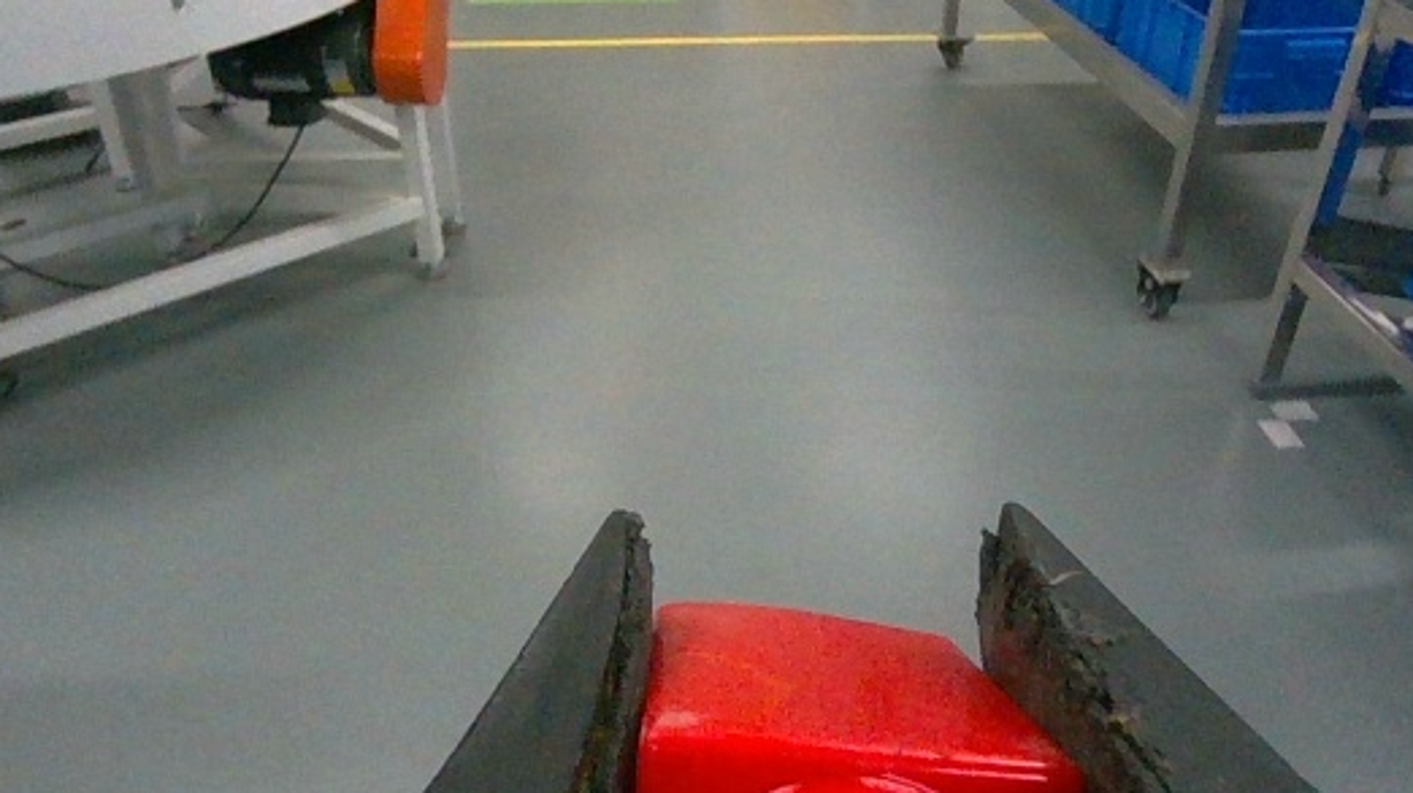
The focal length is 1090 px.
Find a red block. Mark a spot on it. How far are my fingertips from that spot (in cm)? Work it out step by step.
Where the fingertips would meet: pixel (815, 552), depth ≈ 10.1 cm
Red block: pixel (772, 699), depth ≈ 8.2 cm
Ahead = object depth − fingertip depth = 8.2 − 10.1 = -1.9 cm
Right of the fingertips ≈ -0.5 cm
Down from the fingertips ≈ 0.7 cm
Distance = √(ahead² + right² + down²) = √((-1.9)² + (-0.5)² + 0.7²) = 2.1 cm
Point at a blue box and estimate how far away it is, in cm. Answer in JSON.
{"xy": [1165, 33], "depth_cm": 207.0}
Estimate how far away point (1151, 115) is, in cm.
204.9
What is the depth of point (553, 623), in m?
0.083
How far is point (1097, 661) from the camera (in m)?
0.075
